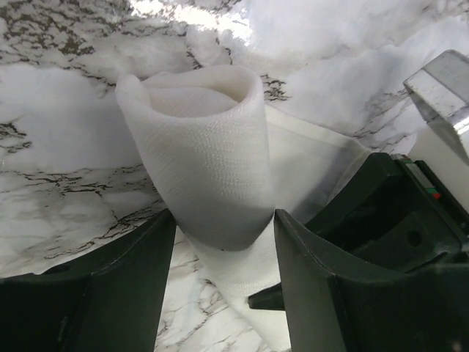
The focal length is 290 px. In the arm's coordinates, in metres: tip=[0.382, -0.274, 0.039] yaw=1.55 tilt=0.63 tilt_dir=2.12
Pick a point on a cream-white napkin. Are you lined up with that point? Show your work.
Cream-white napkin: at (223, 163)
Going straight down, the gripper lands at: (224, 215)
Offset right in the picture ≈ -0.011 m
Offset up in the picture ≈ 0.043 m
Picture right, in the arm's axes = (cos(yaw), sin(yaw)) = (cos(1.55), sin(1.55)) = (0.021, 1.000)
Picture up, in the arm's axes = (-sin(yaw), cos(yaw)) = (-1.000, 0.021)
Move = offset right × picture right + offset up × picture up = -0.011 × (0.021, 1.000) + 0.043 × (-1.000, 0.021) = (-0.043, -0.010) m
Goal = tip + move = (0.382, -0.274) + (-0.043, -0.010) = (0.339, -0.284) m
Distance to move = √((-0.043)² + (-0.010)²) = 0.044 m
Lined up (within 0.02 m)? 0.044 ≥ 0.02, so no
